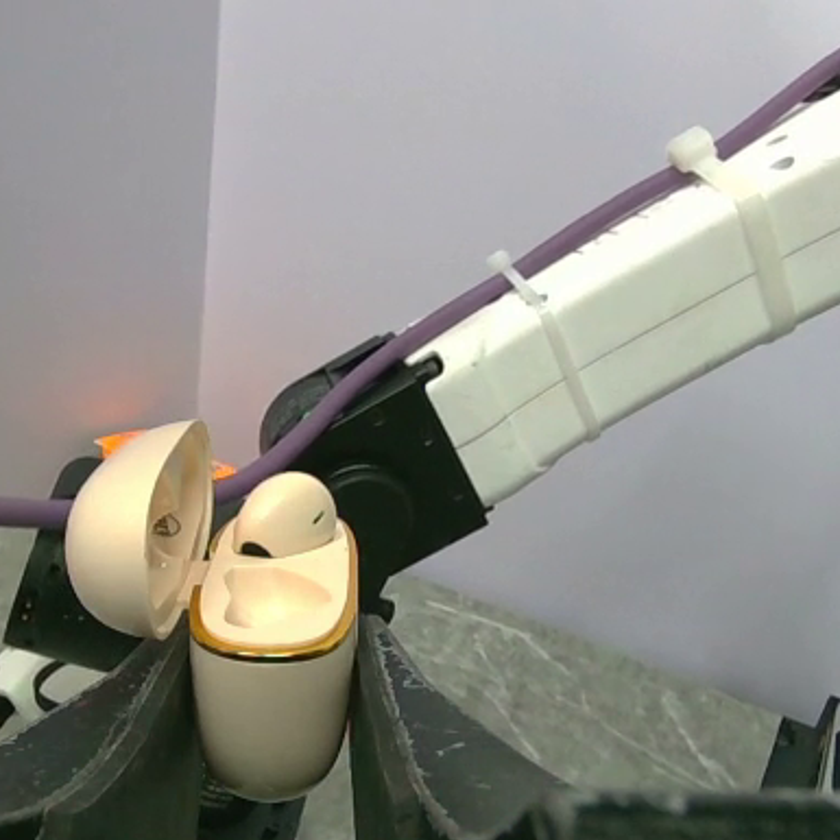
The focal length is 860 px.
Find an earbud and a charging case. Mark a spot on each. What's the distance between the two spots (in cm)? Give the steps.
Earbud: at (289, 511), depth ~ 13.2 cm
Charging case: at (273, 622), depth ~ 11.3 cm
Difference across the image ~ 1.5 cm
Depth difference = 13.2 - 11.3 = 1.9 cm
Straight-line distance = sqrt(difference across the image**2 + depth difference**2) = sqrt(1.5**2 + 1.9**2) = 2.4 cm
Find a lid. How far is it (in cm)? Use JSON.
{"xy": [142, 511], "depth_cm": 11.0}
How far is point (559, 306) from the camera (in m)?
0.27
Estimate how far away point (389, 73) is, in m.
0.77
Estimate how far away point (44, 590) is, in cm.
28.2
